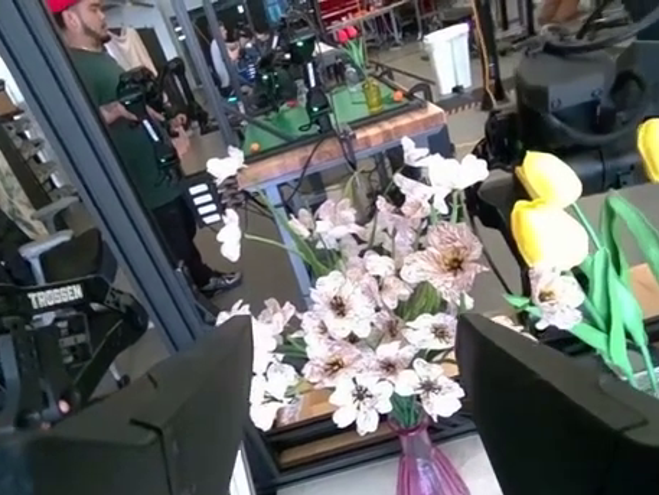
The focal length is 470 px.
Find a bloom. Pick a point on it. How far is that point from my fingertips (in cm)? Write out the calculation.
Where the fingertips would meet: at (353, 335), depth ≈ 10.9 cm
Bloom: at (423, 381), depth ≈ 24.6 cm
Forward = object depth − fingertip depth = 24.6 − 10.9 = 13.7 cm
Right of the fingertips ≈ 5.0 cm
Down from the fingertips ≈ 4.8 cm
Distance = √(forward² + right² + down²) = √(13.7² + 5.0² + 4.8²) = 15.4 cm
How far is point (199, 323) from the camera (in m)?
0.425
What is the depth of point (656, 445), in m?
0.053
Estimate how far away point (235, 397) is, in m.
0.087
